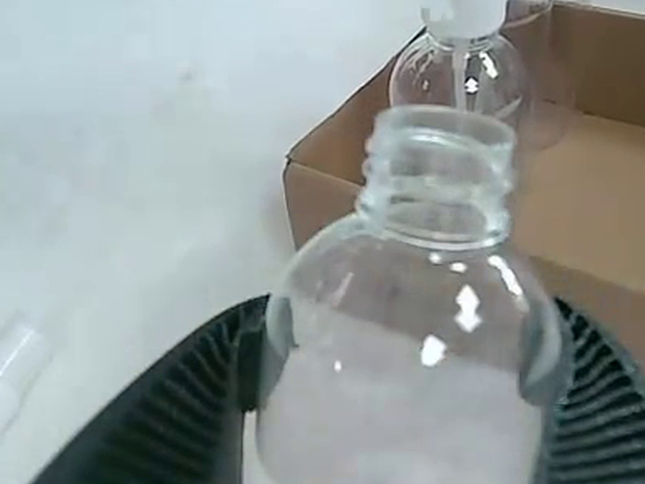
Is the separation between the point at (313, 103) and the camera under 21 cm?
no
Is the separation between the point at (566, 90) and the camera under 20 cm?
no
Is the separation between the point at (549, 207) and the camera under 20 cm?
no
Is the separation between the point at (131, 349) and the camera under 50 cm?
yes
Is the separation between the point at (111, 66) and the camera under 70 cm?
yes
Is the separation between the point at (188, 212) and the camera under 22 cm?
no
